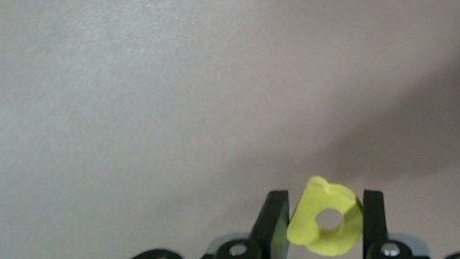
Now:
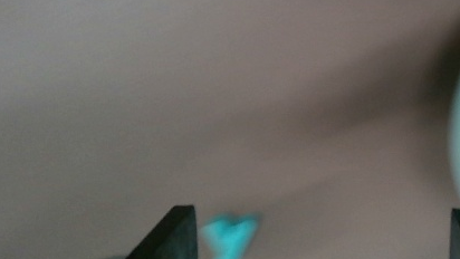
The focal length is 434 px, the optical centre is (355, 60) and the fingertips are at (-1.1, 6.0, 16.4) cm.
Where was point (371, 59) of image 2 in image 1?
[435, 79]
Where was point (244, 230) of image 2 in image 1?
out of view
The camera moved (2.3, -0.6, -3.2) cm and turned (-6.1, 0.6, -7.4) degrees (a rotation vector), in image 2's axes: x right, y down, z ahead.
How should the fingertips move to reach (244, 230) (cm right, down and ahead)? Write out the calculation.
In image 1: out of view, so can't triangulate
Depth by eye: about 24.4 cm
Right of the camera = (x - centre x) * depth / focal length = (244 - 355) * 24.4 / 434 = -6.2 cm
Down from the camera = (y - centre y) * depth / focal length = (230 - 60) * 24.4 / 434 = 9.6 cm
Offset = (right, down, depth) - fingertips = (-6.2, 9.6, 24.4) - (-1.1, 6.0, 16.4) = (-5.1, 3.6, 8.0) cm
Would closing now pinch that exact spot? no
